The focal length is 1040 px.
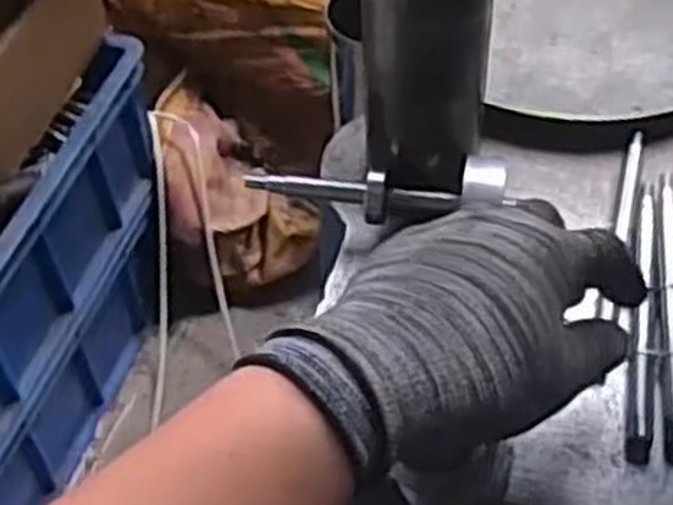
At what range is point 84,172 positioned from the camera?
2.925 ft

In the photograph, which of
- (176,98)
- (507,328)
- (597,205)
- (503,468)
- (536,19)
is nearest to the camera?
(507,328)

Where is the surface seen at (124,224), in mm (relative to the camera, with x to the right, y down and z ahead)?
(-199, -27, 991)

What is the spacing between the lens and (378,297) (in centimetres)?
37.8

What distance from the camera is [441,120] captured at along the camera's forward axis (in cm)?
54.0

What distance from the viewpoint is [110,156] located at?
93.1cm

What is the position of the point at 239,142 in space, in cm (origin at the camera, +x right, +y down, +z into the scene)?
(-9.8, -11.3, 106.9)

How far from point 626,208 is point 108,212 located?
0.535 m

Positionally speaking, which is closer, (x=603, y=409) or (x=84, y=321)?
(x=603, y=409)

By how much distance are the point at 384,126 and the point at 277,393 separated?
238 mm

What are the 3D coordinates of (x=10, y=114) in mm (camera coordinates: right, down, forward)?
(-261, -111, 846)

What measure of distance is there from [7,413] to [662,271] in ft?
1.824

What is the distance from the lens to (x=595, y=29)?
651 millimetres

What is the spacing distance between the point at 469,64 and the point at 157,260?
57.4 centimetres

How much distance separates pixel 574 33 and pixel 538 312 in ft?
1.055

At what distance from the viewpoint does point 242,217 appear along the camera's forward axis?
3.433 feet

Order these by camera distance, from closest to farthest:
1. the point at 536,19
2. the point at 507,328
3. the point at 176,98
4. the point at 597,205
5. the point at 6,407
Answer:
the point at 507,328 < the point at 597,205 < the point at 536,19 < the point at 6,407 < the point at 176,98

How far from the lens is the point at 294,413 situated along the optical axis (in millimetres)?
339

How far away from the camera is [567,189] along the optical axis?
590mm

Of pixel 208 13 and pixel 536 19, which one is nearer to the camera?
pixel 536 19

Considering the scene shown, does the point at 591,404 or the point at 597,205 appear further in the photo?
the point at 597,205

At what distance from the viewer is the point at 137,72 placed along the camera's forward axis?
937mm

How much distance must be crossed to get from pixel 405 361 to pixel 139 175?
2.253 feet
